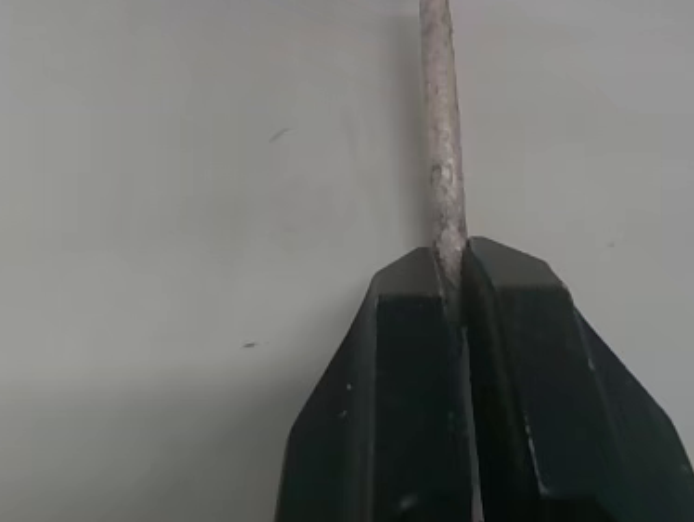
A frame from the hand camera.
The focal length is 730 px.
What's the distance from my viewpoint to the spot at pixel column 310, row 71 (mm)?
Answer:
About 117 millimetres from the camera.
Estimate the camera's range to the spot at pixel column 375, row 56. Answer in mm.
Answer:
Somewhere near 118 millimetres.
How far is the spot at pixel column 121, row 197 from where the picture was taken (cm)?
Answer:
It's roughly 10.9 centimetres from the lens.
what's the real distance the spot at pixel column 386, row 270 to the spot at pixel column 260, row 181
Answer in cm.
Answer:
Looks like 3.1 centimetres.
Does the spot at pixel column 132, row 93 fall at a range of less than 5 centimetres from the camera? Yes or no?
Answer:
No
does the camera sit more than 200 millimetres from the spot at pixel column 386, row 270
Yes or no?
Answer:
No
